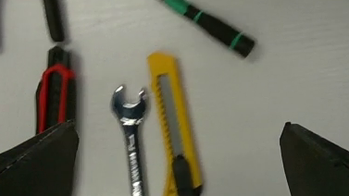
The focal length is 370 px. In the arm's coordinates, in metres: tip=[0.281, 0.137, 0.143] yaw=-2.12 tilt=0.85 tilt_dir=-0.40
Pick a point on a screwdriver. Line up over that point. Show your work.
Screwdriver: at (194, 17)
Spot straight below the gripper: (210, 104)
Error right in the image: about -0.010 m
Error up in the image: about 0.068 m
Image right, in the arm's axes = (cos(yaw), sin(yaw)) = (cos(-2.12), sin(-2.12)) = (-0.522, -0.853)
Image up, in the arm's axes = (-sin(yaw), cos(yaw)) = (0.853, -0.522)
Move = error right * image right + error up * image up = -0.010 * (-0.522, -0.853) + 0.068 * (0.853, -0.522) = (0.063, -0.027) m
Goal = tip + move = (0.281, 0.137) + (0.063, -0.027) = (0.344, 0.110) m
Distance to move = sqrt(0.063^2 + (-0.027)^2) = 0.069 m
Lined up before moving (within 0.02 m)? 0.069 >= 0.02, so no
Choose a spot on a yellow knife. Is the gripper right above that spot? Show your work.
Yellow knife: at (174, 128)
Spot straight below the gripper: (210, 104)
Error right in the image: about -0.028 m
Error up in the image: about -0.019 m
Image right, in the arm's axes = (cos(yaw), sin(yaw)) = (cos(-2.12), sin(-2.12)) = (-0.522, -0.853)
Image up, in the arm's axes = (-sin(yaw), cos(yaw)) = (0.853, -0.522)
Move = error right * image right + error up * image up = -0.028 * (-0.522, -0.853) + (-0.019) * (0.853, -0.522) = (-0.002, 0.034) m
Goal = tip + move = (0.281, 0.137) + (-0.002, 0.034) = (0.279, 0.171) m
Distance to move = sqrt((-0.002)^2 + 0.034^2) = 0.034 m
Lined up (within 0.02 m)? 0.034 >= 0.02, so no
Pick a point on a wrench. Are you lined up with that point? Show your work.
Wrench: at (135, 175)
Spot straight below the gripper: (210, 104)
Error right in the image: about -0.062 m
Error up in the image: about -0.058 m
Image right, in the arm's axes = (cos(yaw), sin(yaw)) = (cos(-2.12), sin(-2.12)) = (-0.522, -0.853)
Image up, in the arm's axes = (-sin(yaw), cos(yaw)) = (0.853, -0.522)
Move = error right * image right + error up * image up = -0.062 * (-0.522, -0.853) + (-0.058) * (0.853, -0.522) = (-0.017, 0.083) m
Goal = tip + move = (0.281, 0.137) + (-0.017, 0.083) = (0.264, 0.220) m
Distance to move = sqrt((-0.017)^2 + 0.083^2) = 0.085 m
Lined up (within 0.02 m)? 0.085 >= 0.02, so no
